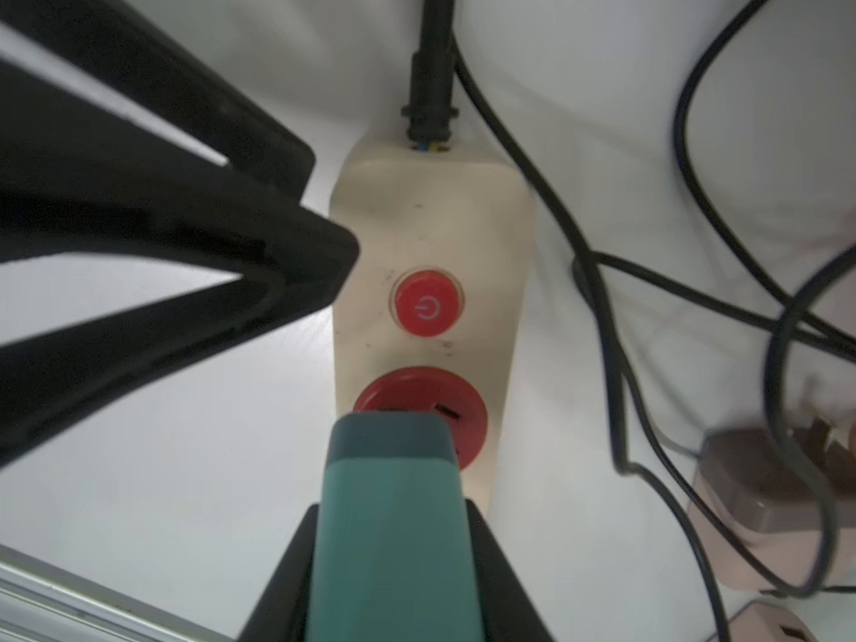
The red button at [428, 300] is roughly 15 millimeters across.
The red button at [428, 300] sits 94 millimeters from the camera.
